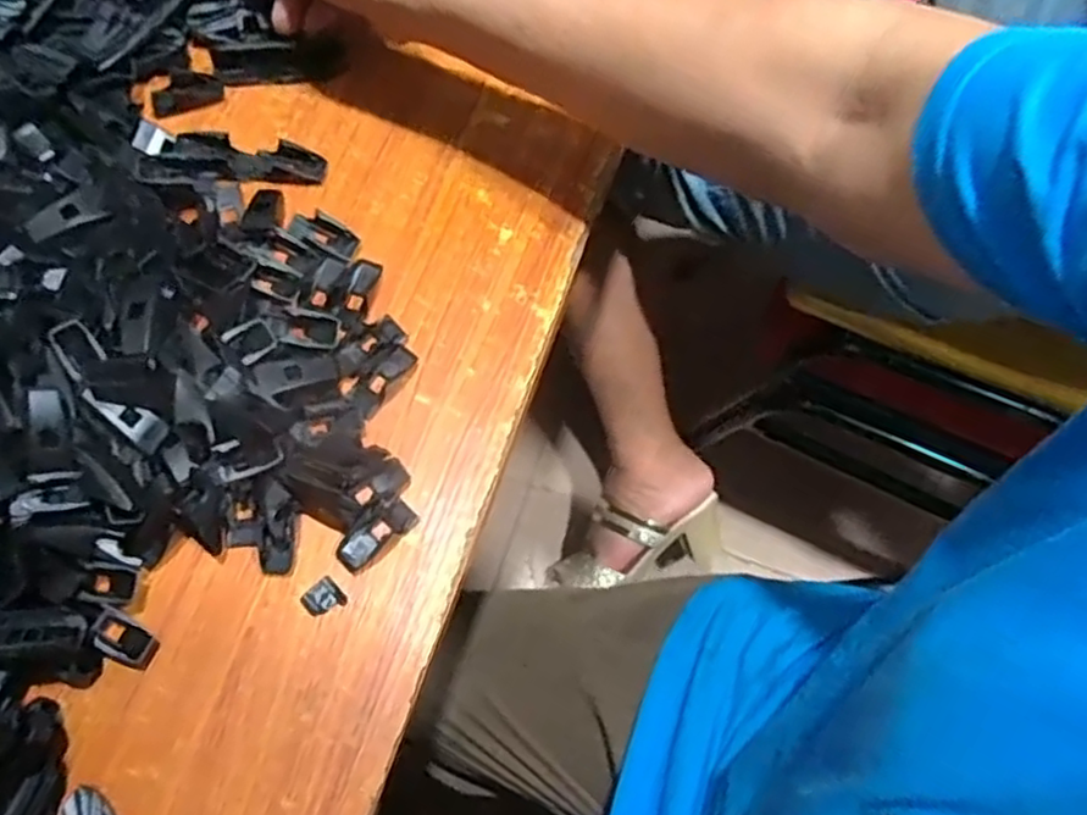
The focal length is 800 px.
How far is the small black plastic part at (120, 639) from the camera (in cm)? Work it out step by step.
Edges: (93, 620), (149, 664)
True size ≈ 3.3 cm
Size in the image = √((149 − 93)² + (664 − 620)²) = 71 px
Depth = focal length × true size / size in the image = 800 × 3.3 / 71 = 37.2 cm
